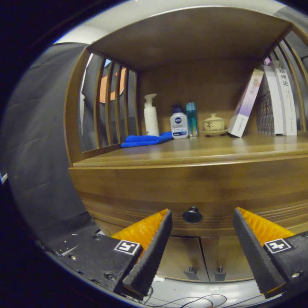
Out of the dark round knob seen at x=192, y=214 and the lidded ceramic cup seen at x=214, y=124, which is closer in? Answer in a sentence.
Answer: Of the dark round knob seen at x=192, y=214 and the lidded ceramic cup seen at x=214, y=124, the one in front from the camera's view is the dark round knob.
Out of the white pump bottle seen at x=151, y=115 and the point at x=297, y=82, which is closer in? Answer in a sentence.
Answer: Of the white pump bottle seen at x=151, y=115 and the point at x=297, y=82, the one in front from the camera's view is the point at x=297, y=82.
Out of the point at x=231, y=152 and the small white bottle seen at x=179, y=122, which is closer in? Answer in a sentence.
Answer: Of the point at x=231, y=152 and the small white bottle seen at x=179, y=122, the one in front from the camera's view is the point at x=231, y=152.
Out of the point at x=196, y=145 and the blue cloth seen at x=146, y=140, which is closer in? Answer in a sentence.
Answer: Of the point at x=196, y=145 and the blue cloth seen at x=146, y=140, the one in front from the camera's view is the point at x=196, y=145.
Out of the point at x=127, y=187 and the point at x=150, y=107, which is closer in? Answer in a sentence.
Answer: Of the point at x=127, y=187 and the point at x=150, y=107, the one in front from the camera's view is the point at x=127, y=187.
Out of the point at x=259, y=106 and the point at x=124, y=181, which is closer in? Answer in a sentence.
Answer: Of the point at x=259, y=106 and the point at x=124, y=181, the one in front from the camera's view is the point at x=124, y=181.
what's the real distance the dark round knob seen at x=192, y=214 to the white pump bottle seen at x=151, y=115
Answer in a sentence.
Answer: distance from the dark round knob seen at x=192, y=214 to the white pump bottle seen at x=151, y=115 is roughly 40.1 centimeters
The lidded ceramic cup seen at x=214, y=124 and the blue cloth seen at x=146, y=140: distance? Answer in a sentence.
Answer: The distance of the lidded ceramic cup seen at x=214, y=124 from the blue cloth seen at x=146, y=140 is about 20.9 centimeters.
